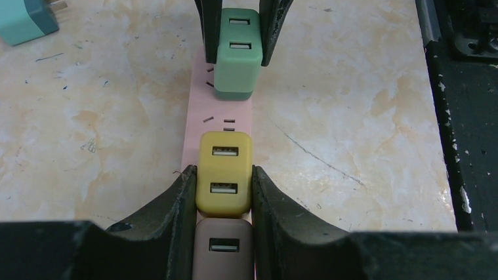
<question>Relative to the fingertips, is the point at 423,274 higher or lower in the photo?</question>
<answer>lower</answer>
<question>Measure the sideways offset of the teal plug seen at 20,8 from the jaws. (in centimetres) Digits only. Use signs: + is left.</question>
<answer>+17.3</answer>
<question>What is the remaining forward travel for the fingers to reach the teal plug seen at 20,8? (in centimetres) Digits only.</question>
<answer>15.4</answer>
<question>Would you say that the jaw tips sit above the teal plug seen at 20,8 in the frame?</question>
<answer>no</answer>
